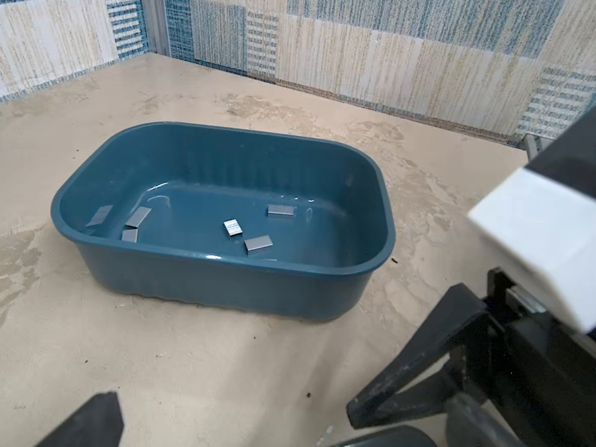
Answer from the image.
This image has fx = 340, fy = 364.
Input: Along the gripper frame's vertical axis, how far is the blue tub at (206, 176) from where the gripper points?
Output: down 3.8 cm
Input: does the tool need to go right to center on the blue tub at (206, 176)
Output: no
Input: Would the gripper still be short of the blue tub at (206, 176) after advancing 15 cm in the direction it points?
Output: yes
